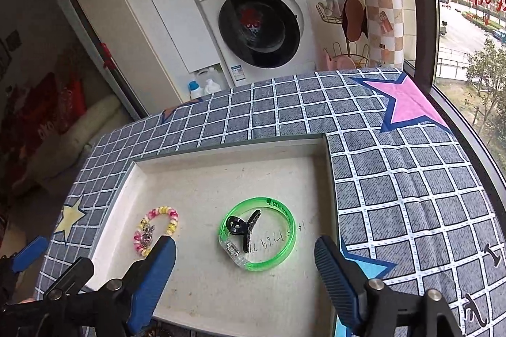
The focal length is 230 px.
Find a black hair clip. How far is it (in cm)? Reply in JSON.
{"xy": [236, 225], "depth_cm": 21.7}
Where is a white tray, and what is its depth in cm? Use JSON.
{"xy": [283, 303], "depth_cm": 17.2}
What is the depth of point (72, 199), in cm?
40.2
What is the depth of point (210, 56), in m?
1.268
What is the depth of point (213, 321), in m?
0.179
